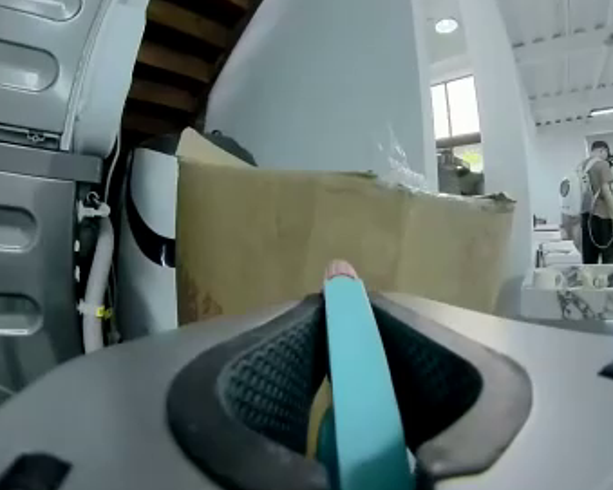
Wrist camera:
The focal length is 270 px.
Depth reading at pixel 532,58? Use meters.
about 1.92 metres
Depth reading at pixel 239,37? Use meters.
about 1.30 metres
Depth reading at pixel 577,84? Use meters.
about 2.39 metres
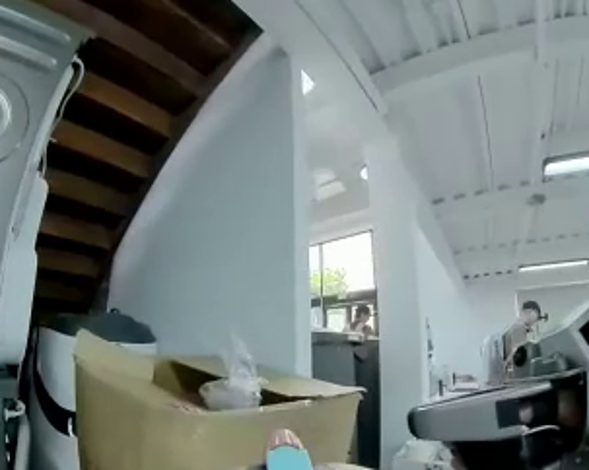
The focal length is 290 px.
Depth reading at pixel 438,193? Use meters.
about 3.14 metres
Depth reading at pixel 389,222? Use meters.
about 1.82 metres
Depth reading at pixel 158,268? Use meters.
about 1.56 metres
